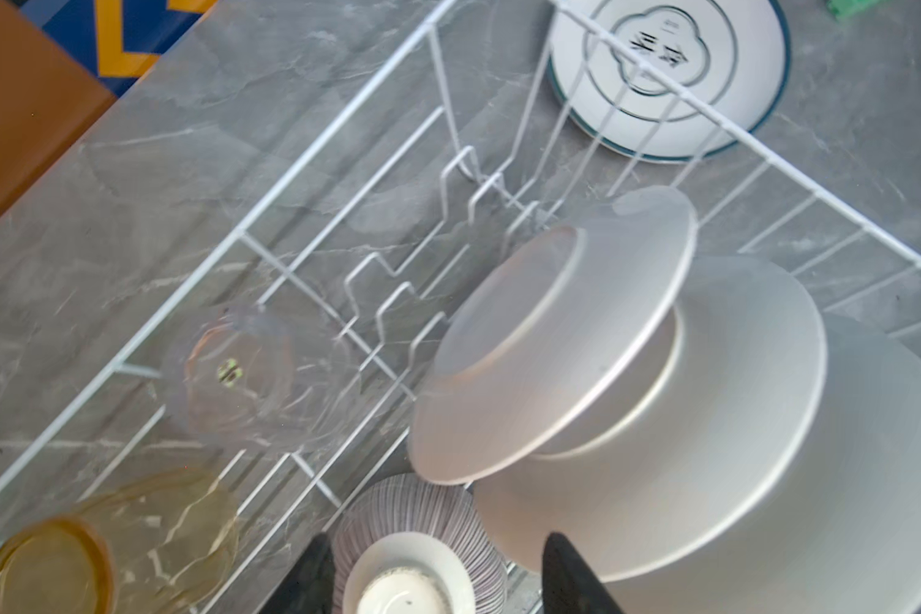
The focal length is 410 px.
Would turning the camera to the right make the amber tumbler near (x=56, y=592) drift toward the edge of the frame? yes
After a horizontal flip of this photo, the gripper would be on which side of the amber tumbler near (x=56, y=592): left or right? left
